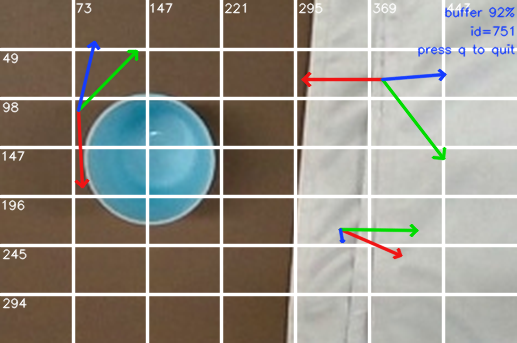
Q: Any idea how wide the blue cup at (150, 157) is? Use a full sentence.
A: The width of the blue cup at (150, 157) is 8.3 cm.
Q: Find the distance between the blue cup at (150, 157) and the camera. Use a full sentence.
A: In camera coordinates, the blue cup at (150, 157) has a depth of 57.3 cm.
